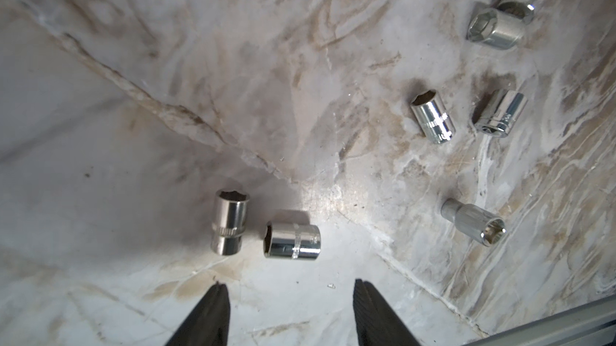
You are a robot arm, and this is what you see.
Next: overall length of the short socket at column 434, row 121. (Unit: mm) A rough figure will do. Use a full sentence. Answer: The span of the short socket at column 434, row 121 along its longest direction is 27 millimetres.
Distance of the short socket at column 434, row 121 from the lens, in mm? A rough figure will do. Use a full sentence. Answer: The camera is separated from the short socket at column 434, row 121 by 125 millimetres.
